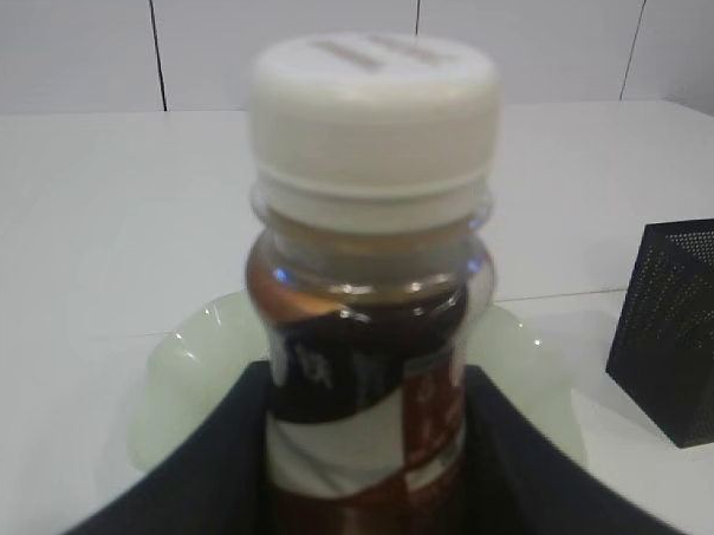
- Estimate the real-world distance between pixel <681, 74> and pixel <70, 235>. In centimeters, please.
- 101.2 cm
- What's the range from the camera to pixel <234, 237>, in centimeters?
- 54.5 cm
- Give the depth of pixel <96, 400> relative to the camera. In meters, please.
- 0.353 m
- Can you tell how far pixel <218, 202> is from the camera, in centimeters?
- 61.6 cm
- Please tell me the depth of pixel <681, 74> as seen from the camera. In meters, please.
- 1.023 m
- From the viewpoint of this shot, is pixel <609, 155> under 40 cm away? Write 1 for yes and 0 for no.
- 0
